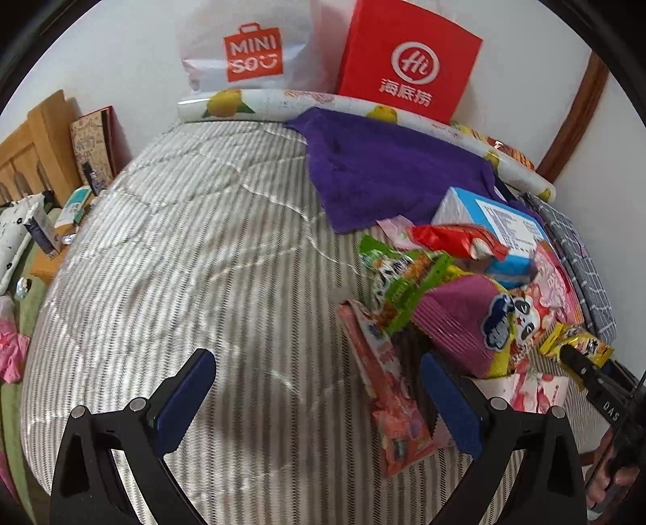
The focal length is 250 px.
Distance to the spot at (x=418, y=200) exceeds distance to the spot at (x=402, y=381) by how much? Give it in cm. 9 cm
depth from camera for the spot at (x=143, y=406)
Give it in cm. 6 cm
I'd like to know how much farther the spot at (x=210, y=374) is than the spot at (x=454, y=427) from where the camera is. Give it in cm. 3 cm
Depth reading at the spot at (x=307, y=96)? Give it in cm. 30 cm
